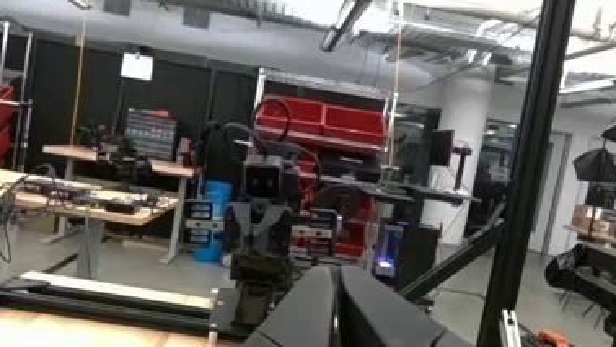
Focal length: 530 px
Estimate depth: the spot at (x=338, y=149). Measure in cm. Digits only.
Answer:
426
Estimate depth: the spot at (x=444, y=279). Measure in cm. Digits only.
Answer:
78
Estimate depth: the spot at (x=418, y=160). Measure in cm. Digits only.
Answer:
440
